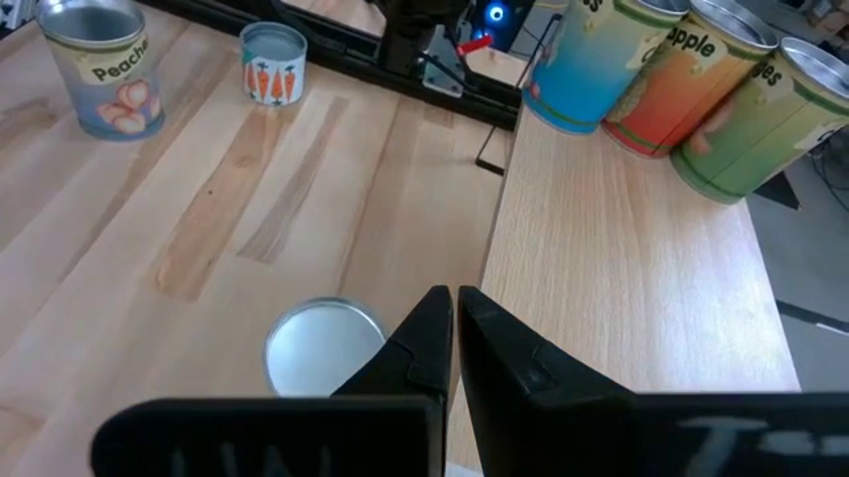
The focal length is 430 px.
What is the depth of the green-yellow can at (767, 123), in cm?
28.0
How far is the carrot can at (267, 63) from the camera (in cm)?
41.6
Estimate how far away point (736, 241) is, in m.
0.308
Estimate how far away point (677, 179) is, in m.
0.332
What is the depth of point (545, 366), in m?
0.066
